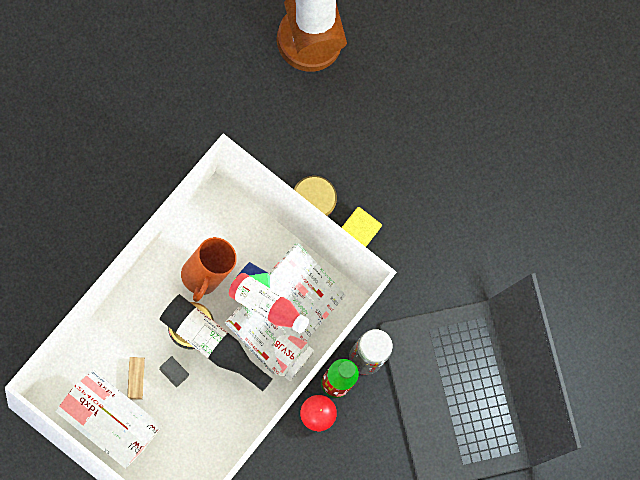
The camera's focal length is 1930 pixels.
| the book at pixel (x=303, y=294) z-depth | 3.57 m |
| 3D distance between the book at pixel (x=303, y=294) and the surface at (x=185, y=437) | 0.34 m |
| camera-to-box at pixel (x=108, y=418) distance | 3.44 m |
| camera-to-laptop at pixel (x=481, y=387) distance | 3.65 m |
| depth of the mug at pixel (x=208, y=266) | 3.64 m |
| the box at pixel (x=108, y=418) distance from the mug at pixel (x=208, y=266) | 0.37 m |
